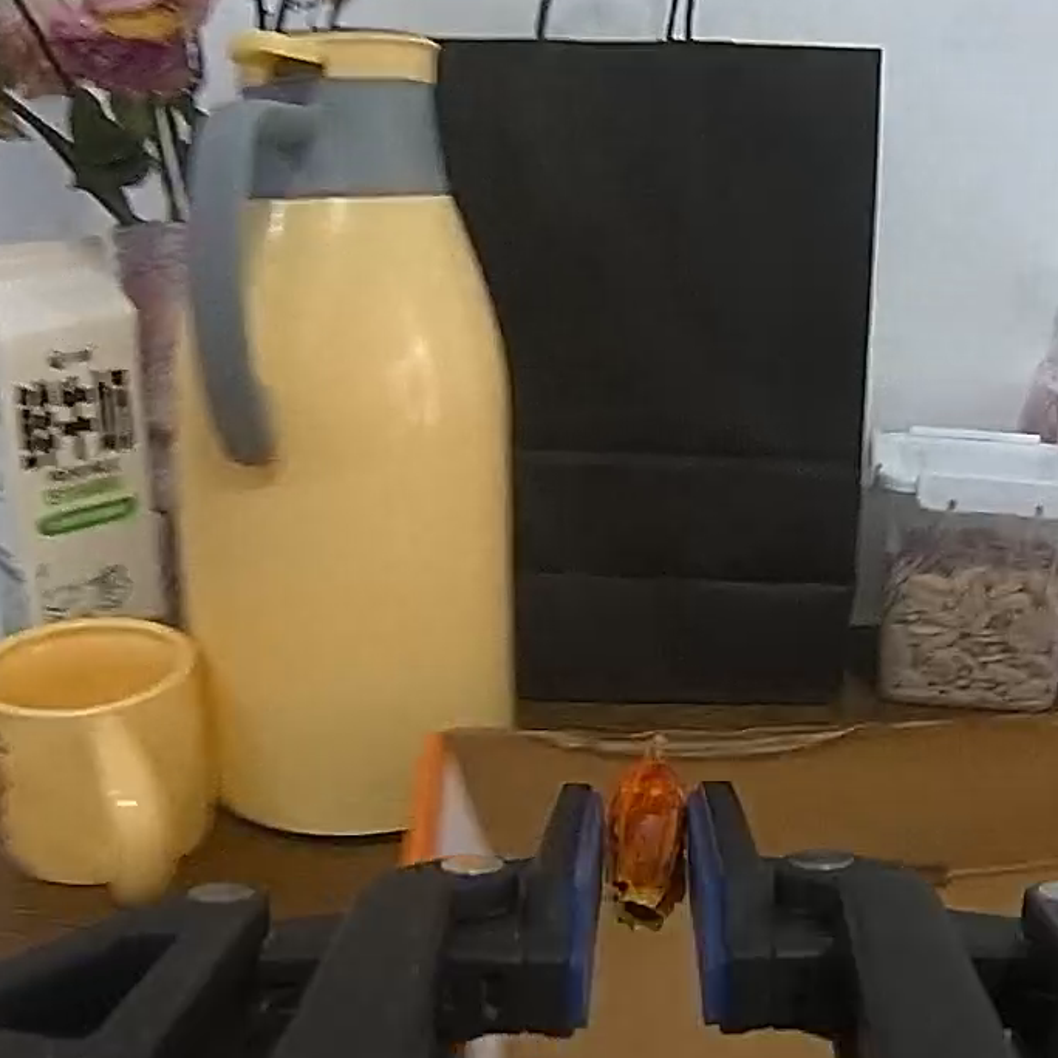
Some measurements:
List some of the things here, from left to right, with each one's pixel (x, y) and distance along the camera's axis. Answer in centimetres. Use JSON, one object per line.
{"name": "dried pink rose", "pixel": [149, 54], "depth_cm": 41.6}
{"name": "yellow thermos jug", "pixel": [344, 444], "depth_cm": 40.4}
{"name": "black paper bag", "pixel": [673, 237], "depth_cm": 53.2}

